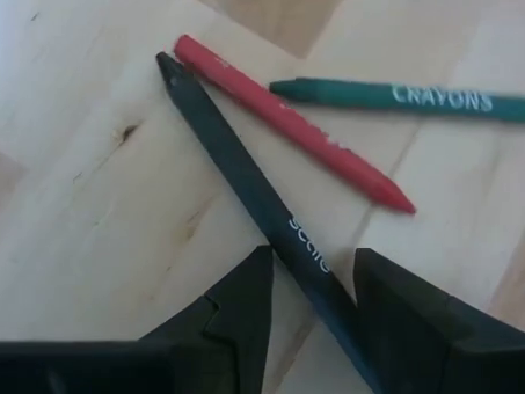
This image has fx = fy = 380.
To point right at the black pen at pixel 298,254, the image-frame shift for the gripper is up.
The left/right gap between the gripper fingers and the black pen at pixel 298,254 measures 5 mm to the left.
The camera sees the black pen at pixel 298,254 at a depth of 92 mm.
